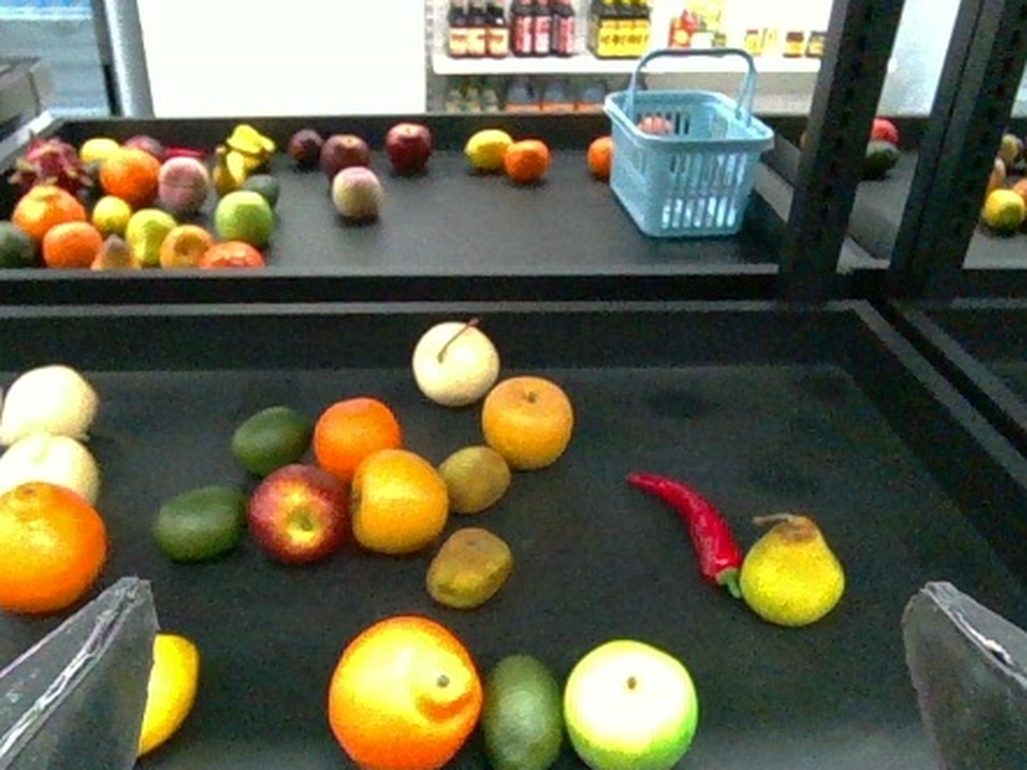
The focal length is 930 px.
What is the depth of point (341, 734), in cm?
56.9
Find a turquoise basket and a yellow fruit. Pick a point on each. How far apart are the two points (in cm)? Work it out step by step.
Turquoise basket: at (682, 177), depth ≈ 138.6 cm
Yellow fruit: at (177, 655), depth ≈ 60.9 cm
Offset in the image plane ≈ 73.8 cm
Depth offset = 138.6 − 60.9 = 77.7 cm
Distance = √(offset in the image plane² + depth offset²) = √(73.8² + 77.7²) = 107.2 cm
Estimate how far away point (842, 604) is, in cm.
71.8
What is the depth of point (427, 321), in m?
1.014
